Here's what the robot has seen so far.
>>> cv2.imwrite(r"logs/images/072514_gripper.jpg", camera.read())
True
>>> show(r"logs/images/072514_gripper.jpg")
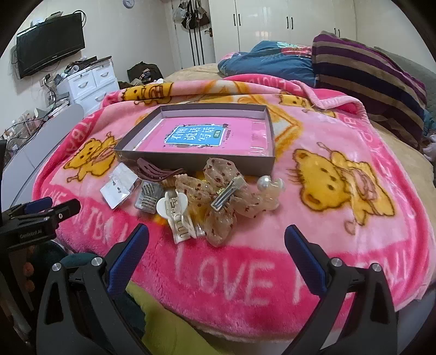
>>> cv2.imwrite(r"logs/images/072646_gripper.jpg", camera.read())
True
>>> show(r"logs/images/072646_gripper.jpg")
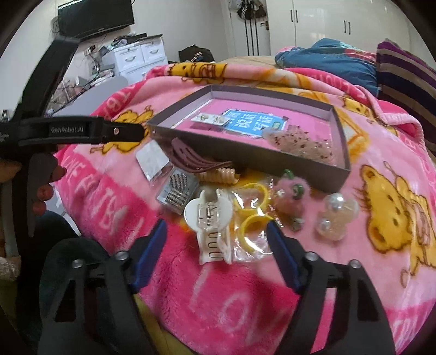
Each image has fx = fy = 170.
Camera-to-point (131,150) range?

10.7 inches.

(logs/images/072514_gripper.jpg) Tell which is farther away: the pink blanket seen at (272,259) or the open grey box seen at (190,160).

The open grey box.

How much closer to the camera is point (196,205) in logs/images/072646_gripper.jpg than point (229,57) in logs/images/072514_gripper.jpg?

29.8 inches.

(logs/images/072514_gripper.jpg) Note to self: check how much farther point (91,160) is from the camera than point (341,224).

6.5 inches.

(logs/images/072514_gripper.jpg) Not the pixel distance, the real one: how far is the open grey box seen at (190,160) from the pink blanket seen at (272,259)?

7.4 inches.

